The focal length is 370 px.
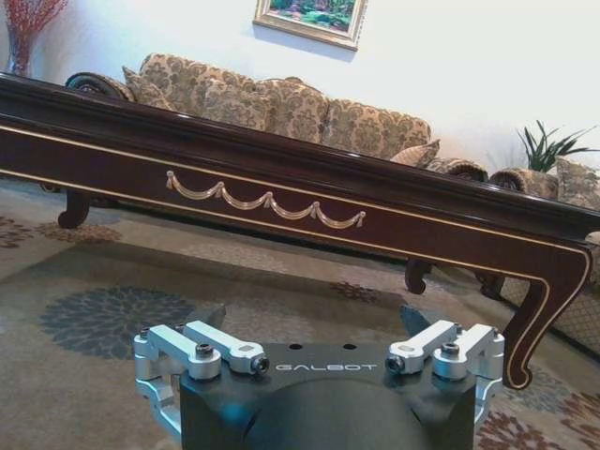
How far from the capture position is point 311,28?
2.724 meters

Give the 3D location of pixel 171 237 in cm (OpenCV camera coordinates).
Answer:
(-57.7, 4.8, 170.3)

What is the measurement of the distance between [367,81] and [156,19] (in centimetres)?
162.3

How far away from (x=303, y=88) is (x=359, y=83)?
52.0cm

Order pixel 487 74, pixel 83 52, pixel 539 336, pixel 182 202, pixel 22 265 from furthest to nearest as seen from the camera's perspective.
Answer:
1. pixel 487 74
2. pixel 83 52
3. pixel 22 265
4. pixel 539 336
5. pixel 182 202

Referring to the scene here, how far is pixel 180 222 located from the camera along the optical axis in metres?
2.012

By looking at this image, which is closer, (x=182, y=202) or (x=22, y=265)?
(x=182, y=202)

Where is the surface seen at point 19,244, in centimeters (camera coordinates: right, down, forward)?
(-93.4, 5.8, 123.0)

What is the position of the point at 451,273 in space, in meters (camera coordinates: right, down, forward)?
(0.963, 0.285, 2.263)

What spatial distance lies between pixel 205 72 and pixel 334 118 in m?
0.924

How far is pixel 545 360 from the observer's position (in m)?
1.240

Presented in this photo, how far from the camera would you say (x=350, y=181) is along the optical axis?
84.1 centimetres

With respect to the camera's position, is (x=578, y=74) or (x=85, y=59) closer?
(x=85, y=59)

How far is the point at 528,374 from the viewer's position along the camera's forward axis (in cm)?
100.0

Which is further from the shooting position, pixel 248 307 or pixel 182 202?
pixel 248 307

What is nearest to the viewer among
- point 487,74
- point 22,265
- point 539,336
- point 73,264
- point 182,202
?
point 182,202

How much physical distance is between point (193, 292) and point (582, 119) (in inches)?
135.86

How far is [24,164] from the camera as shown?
30.94 inches

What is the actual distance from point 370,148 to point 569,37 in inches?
75.89

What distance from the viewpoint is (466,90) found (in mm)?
2899

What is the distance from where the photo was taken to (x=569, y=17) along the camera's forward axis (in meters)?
2.854

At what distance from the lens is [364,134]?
256.2 centimetres

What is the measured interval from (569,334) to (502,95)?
7.222 feet
